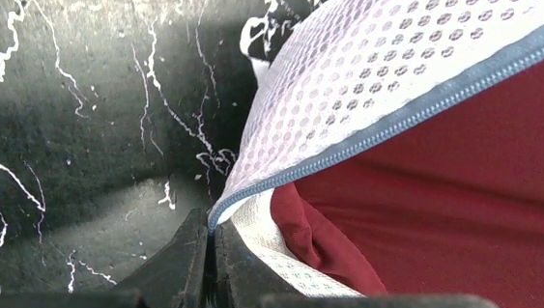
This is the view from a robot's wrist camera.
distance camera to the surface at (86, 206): 20 cm.
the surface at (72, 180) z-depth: 19 cm.
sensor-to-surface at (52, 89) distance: 18 cm.
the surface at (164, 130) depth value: 21 cm.
